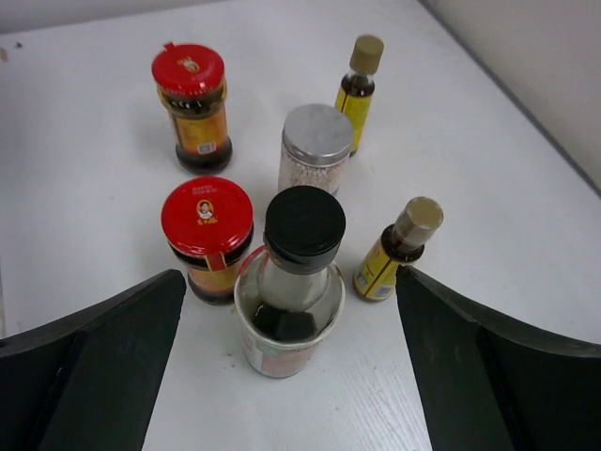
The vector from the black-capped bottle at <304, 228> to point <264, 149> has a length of 347 mm.
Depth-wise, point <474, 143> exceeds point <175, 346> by 167 mm.
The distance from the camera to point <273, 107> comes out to 506 mm.
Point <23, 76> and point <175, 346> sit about 426 mm from each other.
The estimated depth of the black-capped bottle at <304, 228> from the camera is 141 mm.
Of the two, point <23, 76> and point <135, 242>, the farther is point <23, 76>.
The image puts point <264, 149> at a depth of 470 mm.
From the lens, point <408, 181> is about 470 mm away.
